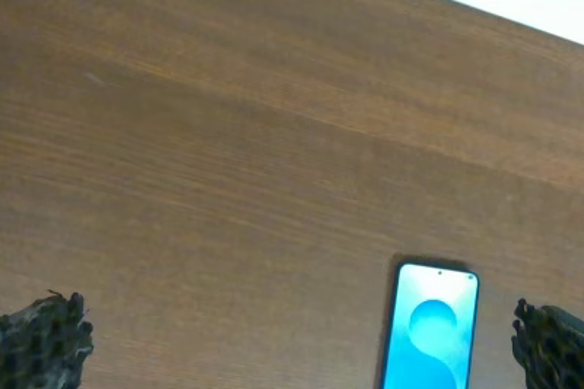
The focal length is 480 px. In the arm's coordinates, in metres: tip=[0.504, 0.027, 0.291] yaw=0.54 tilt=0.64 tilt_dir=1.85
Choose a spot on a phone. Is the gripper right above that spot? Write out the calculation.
Phone: pixel (435, 296)
Spot straight below the gripper: (239, 255)
Error right in the image ~ 0.170 m
Error up in the image ~ -0.034 m
Image right, in the arm's axes = (cos(yaw), sin(yaw)) = (cos(0.54), sin(0.54)) = (0.858, 0.514)
Image up, in the arm's axes = (-sin(yaw), cos(yaw)) = (-0.514, 0.858)
Move = error right * image right + error up * image up = 0.170 * (0.858, 0.514) + (-0.034) * (-0.514, 0.858) = (0.163, 0.058) m
Target = tip + move = (0.504, 0.027) + (0.163, 0.058) = (0.667, 0.085) m
Distance to move = sqrt(0.163**2 + 0.058**2) = 0.173 m
Lined up (within 0.02 m)? 0.173 >= 0.02, so no
